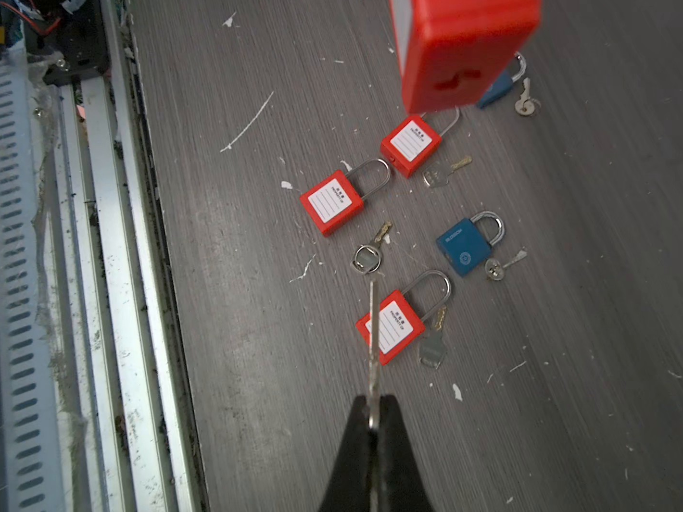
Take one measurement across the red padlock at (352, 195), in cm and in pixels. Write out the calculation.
True size ≈ 4.1 cm
Endpoints: (335, 171), (362, 209)
Size in pixels = √((362 − 335)² + (209 − 171)²) = 47 px
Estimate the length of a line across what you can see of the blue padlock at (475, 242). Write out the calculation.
True size ≈ 3.8 cm
Endpoints: (459, 221), (487, 257)
Size in pixels = √((487 − 459)² + (257 − 221)²) = 46 px
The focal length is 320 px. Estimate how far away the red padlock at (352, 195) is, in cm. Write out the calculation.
Distance from the camera = focal length × true size / size in pixels = 320 × 4.1 / 47 = 27.9 cm
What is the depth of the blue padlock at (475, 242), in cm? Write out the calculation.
Distance from the camera = focal length × true size / size in pixels = 320 × 3.8 / 46 = 26.4 cm
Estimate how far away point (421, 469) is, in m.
0.26
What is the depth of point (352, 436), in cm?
7.5
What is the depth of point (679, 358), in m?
0.28
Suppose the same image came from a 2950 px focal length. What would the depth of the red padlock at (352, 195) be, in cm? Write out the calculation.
Distance from the camera = focal length × true size / size in pixels = 2950 × 4.1 / 47 = 257.3 cm
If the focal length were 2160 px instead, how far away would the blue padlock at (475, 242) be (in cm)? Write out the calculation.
Distance from the camera = focal length × true size / size in pixels = 2160 × 3.8 / 46 = 178.4 cm
